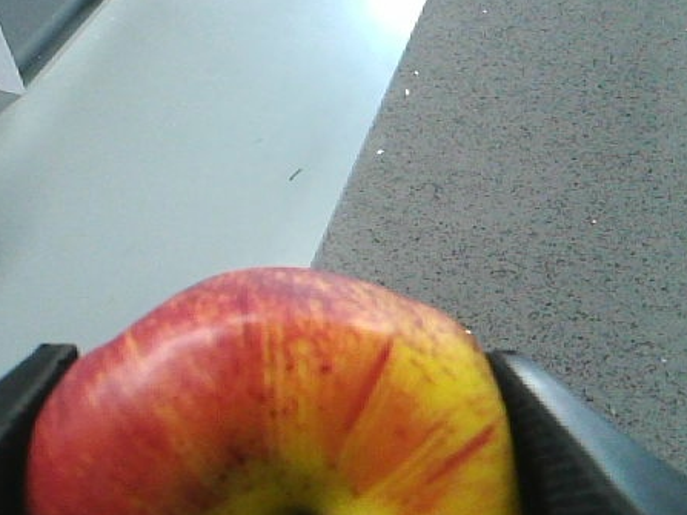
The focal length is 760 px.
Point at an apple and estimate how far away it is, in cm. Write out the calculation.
Position in the image: (288, 437)
Endpoints: (33, 436), (509, 436)
Apparent size = 509 - 33 = 476 px
True size: about 6.0 cm
Distance from the camera = focal length * true size / apparent size = 760 * 6.0 / 476 = 9.6 cm
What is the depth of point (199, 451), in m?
0.089
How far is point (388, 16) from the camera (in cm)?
232.8
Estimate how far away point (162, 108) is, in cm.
208.9
